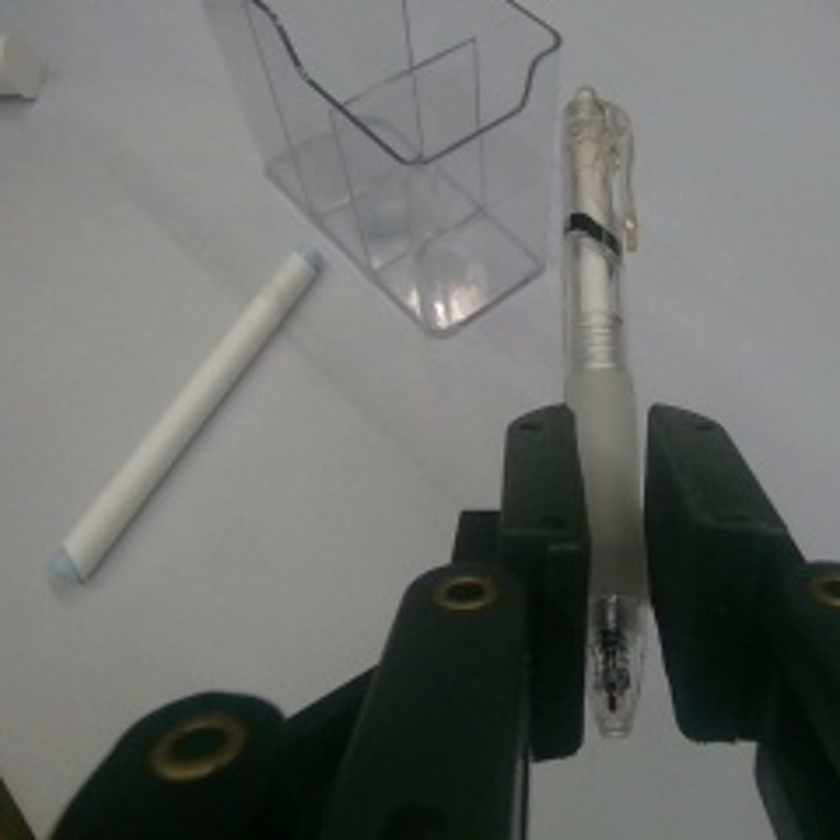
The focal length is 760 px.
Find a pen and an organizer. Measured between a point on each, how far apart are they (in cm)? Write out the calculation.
Pen: pixel (127, 488), depth ≈ 24.9 cm
Organizer: pixel (397, 92), depth ≈ 24.9 cm
Gap across the image ≈ 15.7 cm
Depth gap = 24.9 − 24.9 = 0.0 cm
Straight-line distance = √(gap across the image² + depth gap²) = √(15.7² + 0.0²) = 15.7 cm
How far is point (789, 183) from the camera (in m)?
0.344
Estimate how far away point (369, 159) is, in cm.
23.1
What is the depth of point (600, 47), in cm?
38.8
